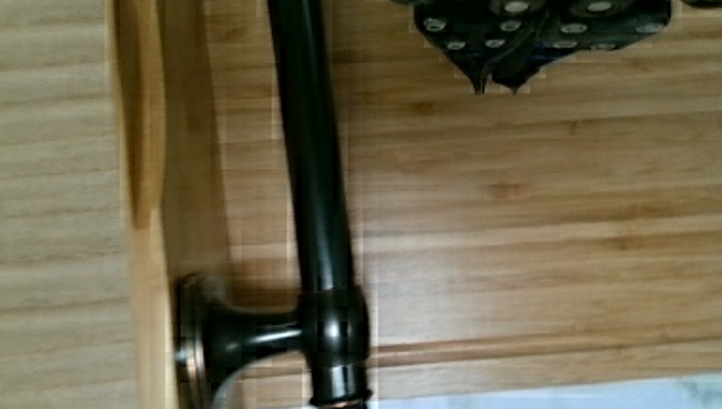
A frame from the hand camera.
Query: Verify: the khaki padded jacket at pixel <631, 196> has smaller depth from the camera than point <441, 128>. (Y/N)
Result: I can't answer that: there isn't a khaki padded jacket in the photo.
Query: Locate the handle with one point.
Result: <314, 162>
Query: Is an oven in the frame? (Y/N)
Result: N.
